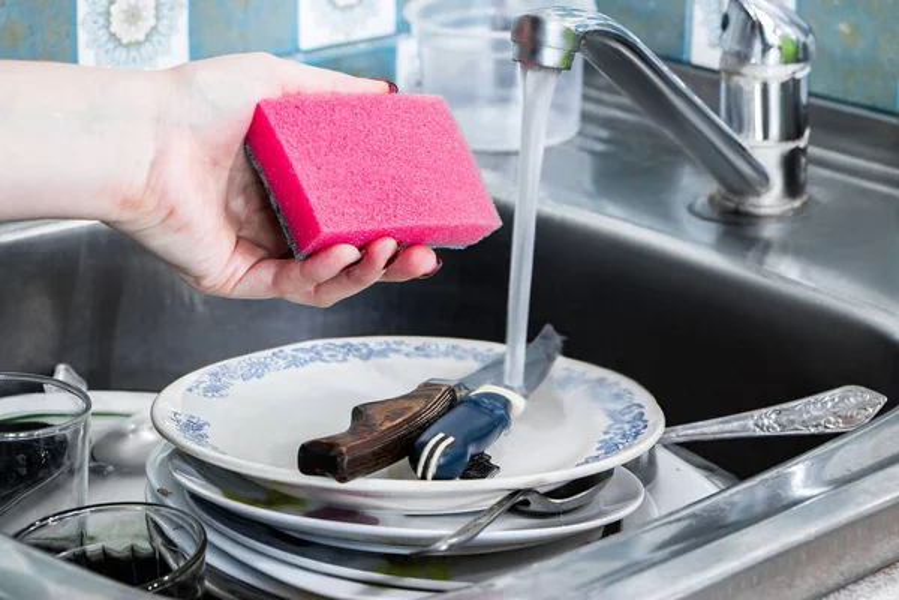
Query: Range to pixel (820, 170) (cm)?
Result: 118.2 cm
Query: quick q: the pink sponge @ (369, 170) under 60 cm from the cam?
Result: nope
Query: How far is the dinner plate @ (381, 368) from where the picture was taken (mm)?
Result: 955 mm
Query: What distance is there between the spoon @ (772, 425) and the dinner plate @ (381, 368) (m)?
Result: 0.180 m
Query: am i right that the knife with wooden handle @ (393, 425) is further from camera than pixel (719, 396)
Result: nope
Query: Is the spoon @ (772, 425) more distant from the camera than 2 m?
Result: nope
